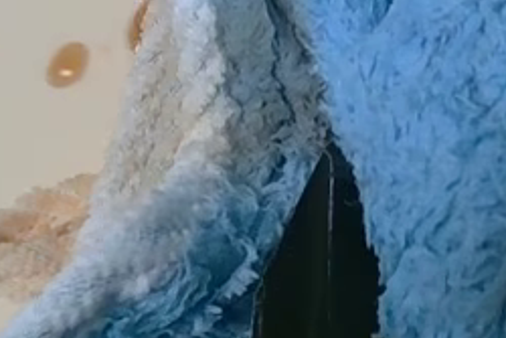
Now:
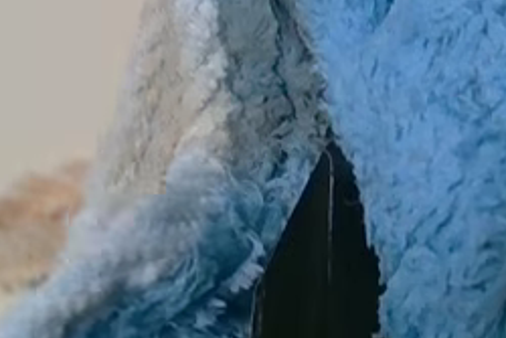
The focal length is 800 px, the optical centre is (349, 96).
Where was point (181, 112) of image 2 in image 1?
moved
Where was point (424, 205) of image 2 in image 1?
moved
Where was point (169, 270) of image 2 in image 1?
moved
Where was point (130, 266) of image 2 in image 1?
moved
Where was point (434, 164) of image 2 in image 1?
moved
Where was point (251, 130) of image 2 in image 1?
moved
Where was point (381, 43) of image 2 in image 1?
moved
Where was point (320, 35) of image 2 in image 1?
moved
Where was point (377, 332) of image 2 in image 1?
on the gripper
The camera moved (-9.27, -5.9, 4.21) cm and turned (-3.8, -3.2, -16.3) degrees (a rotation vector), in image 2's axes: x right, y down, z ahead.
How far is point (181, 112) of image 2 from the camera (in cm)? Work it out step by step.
Match in image 1: it moved, so can't triangulate
Depth ≈ 11.1 cm
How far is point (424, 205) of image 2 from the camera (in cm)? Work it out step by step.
Match in image 1: it moved, so can't triangulate
Depth ≈ 8.4 cm
